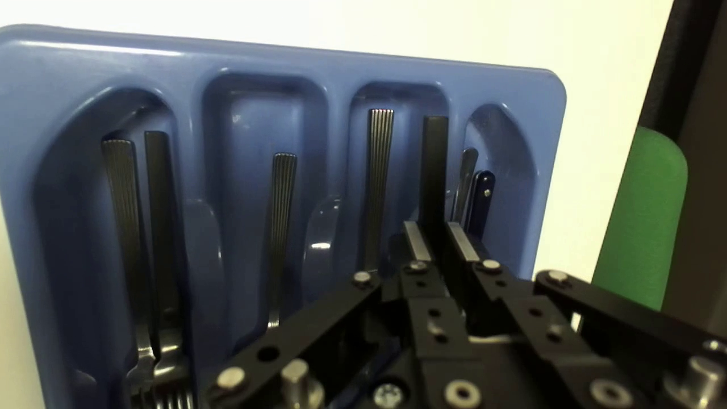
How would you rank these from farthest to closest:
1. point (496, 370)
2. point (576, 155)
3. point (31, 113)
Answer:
point (576, 155), point (31, 113), point (496, 370)

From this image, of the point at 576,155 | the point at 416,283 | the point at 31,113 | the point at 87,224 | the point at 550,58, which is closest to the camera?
the point at 416,283

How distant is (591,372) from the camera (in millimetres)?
74

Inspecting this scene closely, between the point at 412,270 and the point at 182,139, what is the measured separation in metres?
0.12

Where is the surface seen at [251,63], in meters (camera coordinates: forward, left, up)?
(0.169, 0.046, 0.061)

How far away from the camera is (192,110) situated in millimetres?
167

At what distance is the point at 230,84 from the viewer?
0.597 ft

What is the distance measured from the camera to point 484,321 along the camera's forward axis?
115mm

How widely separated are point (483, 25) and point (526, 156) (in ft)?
0.30

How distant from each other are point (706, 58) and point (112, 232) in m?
1.47

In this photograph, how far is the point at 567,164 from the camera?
30.5cm

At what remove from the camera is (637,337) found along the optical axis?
0.319 ft

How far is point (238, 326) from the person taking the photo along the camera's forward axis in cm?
24.2

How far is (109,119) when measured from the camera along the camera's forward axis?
184 mm

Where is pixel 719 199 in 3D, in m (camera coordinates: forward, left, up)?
(1.007, -0.935, 0.011)

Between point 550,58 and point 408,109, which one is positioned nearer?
point 408,109

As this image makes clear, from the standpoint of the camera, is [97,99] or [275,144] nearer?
[97,99]

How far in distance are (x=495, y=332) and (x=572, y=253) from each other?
26.9cm

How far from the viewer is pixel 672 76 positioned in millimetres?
1190

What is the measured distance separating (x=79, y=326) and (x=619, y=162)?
39.0 centimetres

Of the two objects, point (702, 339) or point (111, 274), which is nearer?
point (702, 339)

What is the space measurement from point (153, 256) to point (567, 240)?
0.31m

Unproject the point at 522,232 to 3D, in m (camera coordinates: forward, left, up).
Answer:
(0.252, -0.106, -0.019)
